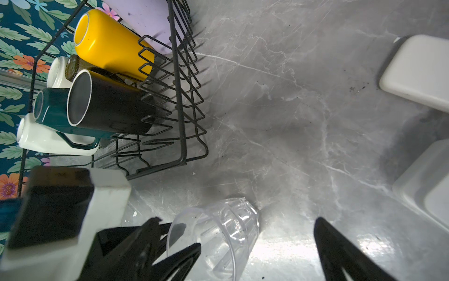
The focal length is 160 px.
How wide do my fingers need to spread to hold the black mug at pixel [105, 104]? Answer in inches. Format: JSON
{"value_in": 2.9}
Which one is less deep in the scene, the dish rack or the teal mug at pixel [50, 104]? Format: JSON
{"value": "dish rack"}
